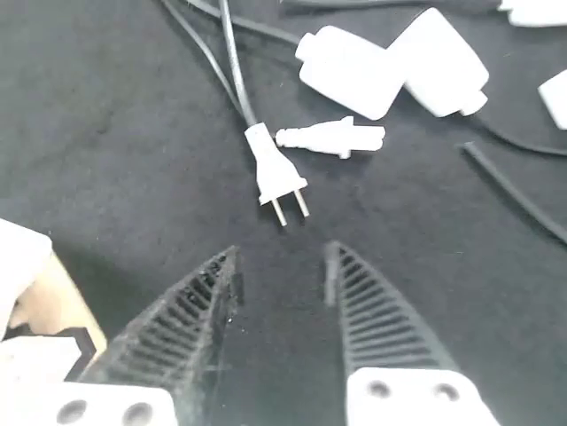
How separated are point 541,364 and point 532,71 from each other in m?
0.16

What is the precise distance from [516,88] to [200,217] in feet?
0.63

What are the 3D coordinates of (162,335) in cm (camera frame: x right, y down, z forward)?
(-2.6, 2.9, 9.2)

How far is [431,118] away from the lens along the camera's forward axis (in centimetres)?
22.4

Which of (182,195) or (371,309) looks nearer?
(371,309)

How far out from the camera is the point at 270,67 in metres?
0.23

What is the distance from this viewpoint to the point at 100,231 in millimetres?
207

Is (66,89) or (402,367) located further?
(66,89)

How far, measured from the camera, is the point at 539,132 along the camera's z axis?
0.23 metres

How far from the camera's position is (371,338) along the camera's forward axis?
9.1 cm

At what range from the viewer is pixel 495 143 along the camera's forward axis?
224 millimetres

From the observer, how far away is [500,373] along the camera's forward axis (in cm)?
20.3

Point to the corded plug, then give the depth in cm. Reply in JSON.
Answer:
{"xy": [274, 173], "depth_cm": 20.1}

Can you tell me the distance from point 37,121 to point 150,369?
0.18m

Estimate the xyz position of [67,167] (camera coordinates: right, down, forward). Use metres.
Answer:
(-0.110, -0.021, 0.211)

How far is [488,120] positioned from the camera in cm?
22.6

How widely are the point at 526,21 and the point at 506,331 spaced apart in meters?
0.17

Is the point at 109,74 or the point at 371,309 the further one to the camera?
the point at 109,74
